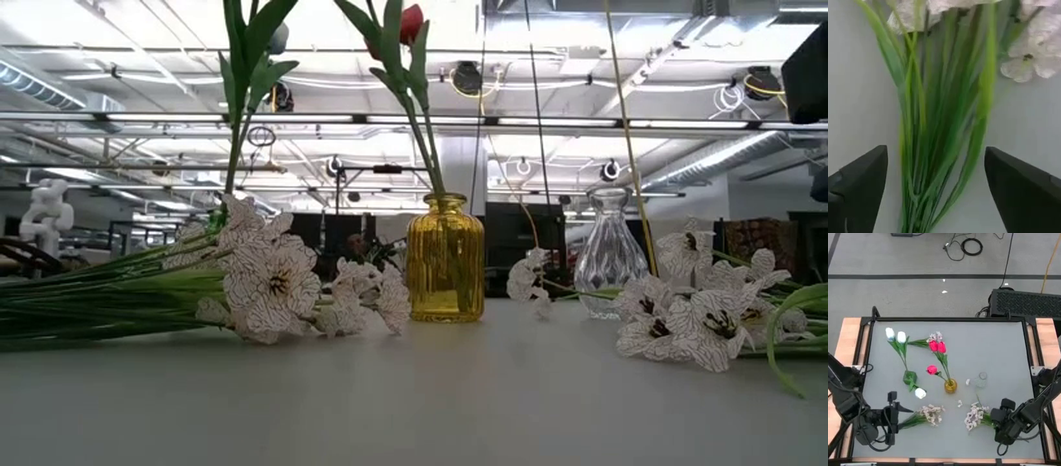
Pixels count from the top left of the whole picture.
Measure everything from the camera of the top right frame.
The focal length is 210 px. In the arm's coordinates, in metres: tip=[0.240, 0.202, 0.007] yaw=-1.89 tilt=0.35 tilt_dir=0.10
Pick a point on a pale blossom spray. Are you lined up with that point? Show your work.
Pale blossom spray: pixel (936, 110)
Going straight down, the gripper lands at: (938, 152)
Error right in the image ≈ -0.001 m
Error up in the image ≈ 0.022 m
Image right, in the arm's axes = (cos(yaw), sin(yaw)) = (cos(-1.89), sin(-1.89)) = (-0.314, -0.949)
Image up, in the arm's axes = (-sin(yaw), cos(yaw)) = (0.949, -0.314)
Move = error right × image right + error up × image up = -0.001 × (-0.314, -0.949) + 0.022 × (0.949, -0.314) = (0.021, -0.006) m
Target = tip + move = (0.240, 0.202) + (0.021, -0.006) = (0.261, 0.196) m
Length of the move = √(0.021² + (-0.006)²) = 0.022 m
Lined up (within 0.02 m)? 0.022 ≥ 0.02, so no
